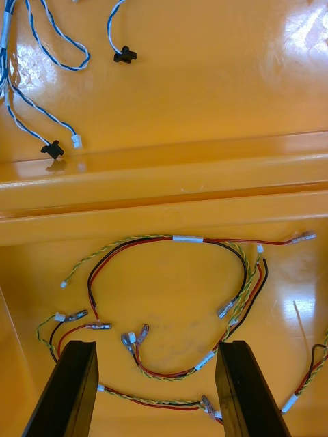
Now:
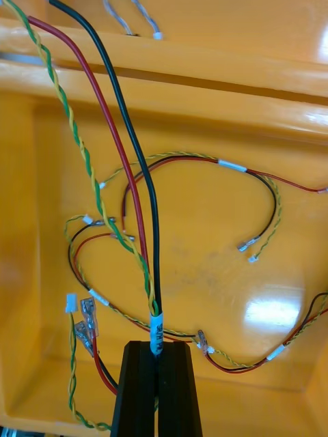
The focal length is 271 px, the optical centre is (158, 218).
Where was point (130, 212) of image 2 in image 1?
[99, 301]
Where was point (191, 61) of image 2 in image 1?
[94, 188]
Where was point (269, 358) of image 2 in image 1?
[284, 410]
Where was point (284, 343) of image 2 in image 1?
[296, 393]
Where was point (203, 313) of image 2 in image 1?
[202, 380]
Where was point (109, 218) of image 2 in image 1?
[80, 312]
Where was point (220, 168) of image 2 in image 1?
[176, 243]
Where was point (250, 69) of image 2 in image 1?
[156, 182]
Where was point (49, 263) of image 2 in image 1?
[36, 362]
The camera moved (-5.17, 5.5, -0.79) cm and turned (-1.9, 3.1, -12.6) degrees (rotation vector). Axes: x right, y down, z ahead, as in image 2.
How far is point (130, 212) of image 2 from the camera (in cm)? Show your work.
In image 1: (99, 301)
Lens distortion: small
Without the rotation = (99, 301) rotated by (1.9, -3.1, 12.6) degrees = (68, 276)
Disparity in y = 276 - 212 = 64 px
Pixels from centre = 276 - 218 = 58 px
Depth = (focal length * move down - pixels from centre * move ahead) / disparity = (271 * 5.5 - 58 * (-0.79)) / 64 = (1490.5 - (-45.82)) / 64 = 1536.32 / 64 = 24.0 cm
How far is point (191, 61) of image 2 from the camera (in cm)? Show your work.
In image 1: (94, 188)
Lens distortion: small
Without the rotation = (94, 188) rotated by (1.9, -3.1, 12.6) degrees = (87, 163)
Disparity in x = 87 - 191 = -104 px
Pixels from centre = 87 - 158 = -71 px
Depth = (focal length * move right - pixels from centre * move ahead) / disparity = (271 * (-5.17) - (-71) * (-0.79)) / (-104) = (-1401.07 - 56.09) / (-104) = -1457.16 / (-104) = 14.0 cm
